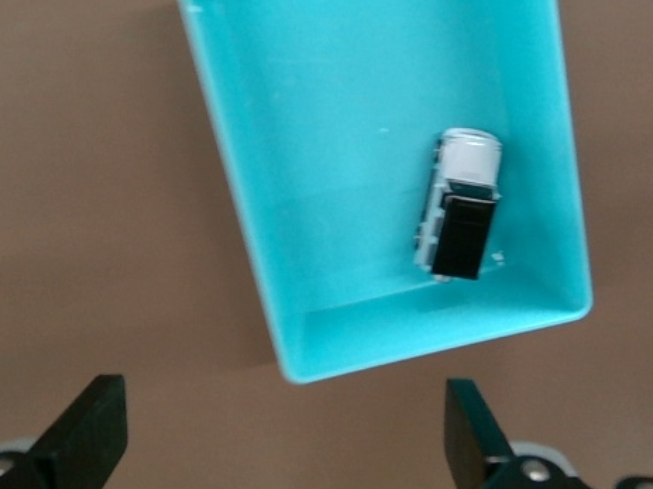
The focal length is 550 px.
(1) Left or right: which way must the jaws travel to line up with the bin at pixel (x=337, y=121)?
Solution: Right.
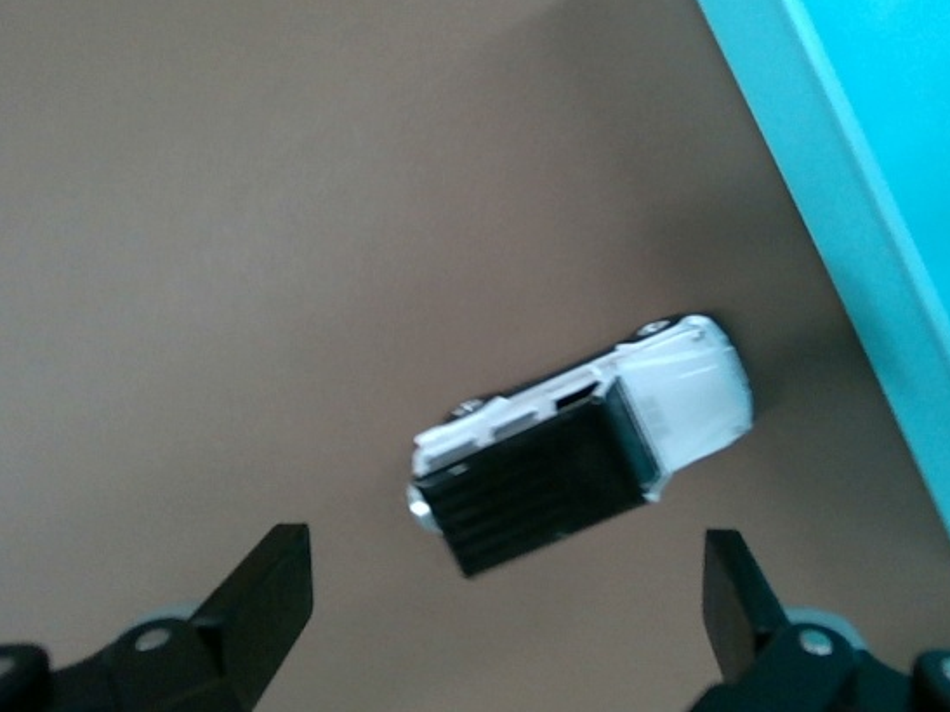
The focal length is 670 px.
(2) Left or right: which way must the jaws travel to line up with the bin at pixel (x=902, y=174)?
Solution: Right.
